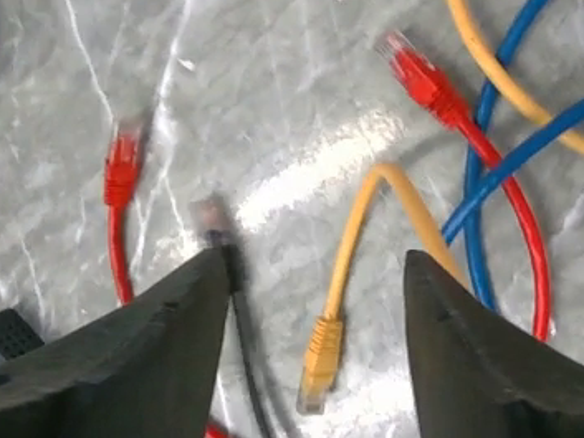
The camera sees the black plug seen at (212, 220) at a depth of 30.1 cm.
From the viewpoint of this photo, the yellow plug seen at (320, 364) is 28.1 cm away.
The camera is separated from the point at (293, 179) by 28.0 cm.
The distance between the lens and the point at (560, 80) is 22.9 cm.
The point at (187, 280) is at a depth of 12.5 cm.
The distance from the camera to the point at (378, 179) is 26.4 cm.
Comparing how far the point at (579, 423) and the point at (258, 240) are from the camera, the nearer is the point at (579, 423).
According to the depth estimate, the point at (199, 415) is 12.6 cm from the camera.
